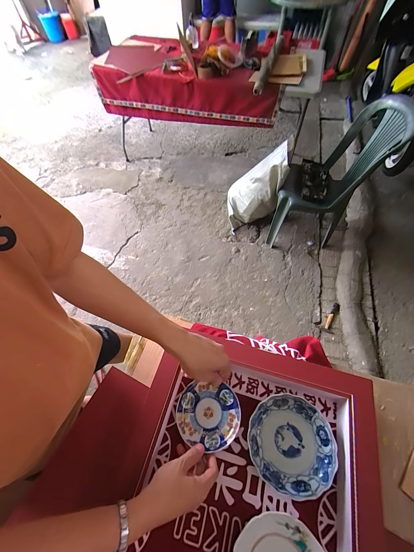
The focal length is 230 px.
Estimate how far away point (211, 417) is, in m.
0.442
